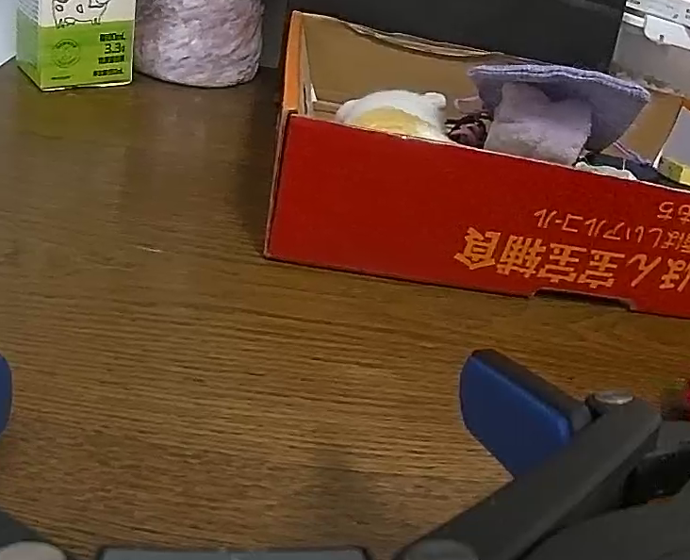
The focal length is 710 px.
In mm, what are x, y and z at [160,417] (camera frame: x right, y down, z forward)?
(-60, 47, 227)

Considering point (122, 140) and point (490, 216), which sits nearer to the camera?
point (490, 216)

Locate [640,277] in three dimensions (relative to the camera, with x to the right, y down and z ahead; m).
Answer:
(0.150, 0.003, 0.335)

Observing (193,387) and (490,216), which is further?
(490,216)

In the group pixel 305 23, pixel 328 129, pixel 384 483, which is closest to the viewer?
pixel 384 483

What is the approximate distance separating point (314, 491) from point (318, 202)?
0.134m

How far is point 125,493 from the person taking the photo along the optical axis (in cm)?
19.7

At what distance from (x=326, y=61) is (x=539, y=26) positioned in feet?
0.542

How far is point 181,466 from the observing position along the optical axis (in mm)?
212

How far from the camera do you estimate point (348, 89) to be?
0.505 m

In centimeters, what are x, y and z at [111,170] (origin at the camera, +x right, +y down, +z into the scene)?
(-12.8, -5.9, 36.8)

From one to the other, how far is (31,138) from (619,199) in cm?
32.6

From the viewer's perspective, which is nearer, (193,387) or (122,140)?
(193,387)

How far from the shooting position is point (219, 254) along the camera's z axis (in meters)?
0.320

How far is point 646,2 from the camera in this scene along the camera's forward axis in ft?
1.656

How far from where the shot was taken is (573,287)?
337 mm

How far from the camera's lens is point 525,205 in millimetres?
308

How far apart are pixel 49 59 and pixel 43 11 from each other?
0.035 metres

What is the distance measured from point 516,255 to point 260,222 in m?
0.128

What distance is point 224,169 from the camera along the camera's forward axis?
39.6cm

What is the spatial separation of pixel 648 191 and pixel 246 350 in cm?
19.6

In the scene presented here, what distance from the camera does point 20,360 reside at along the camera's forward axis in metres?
0.231

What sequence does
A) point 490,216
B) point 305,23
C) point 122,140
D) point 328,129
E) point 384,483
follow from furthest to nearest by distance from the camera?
point 305,23, point 122,140, point 490,216, point 328,129, point 384,483
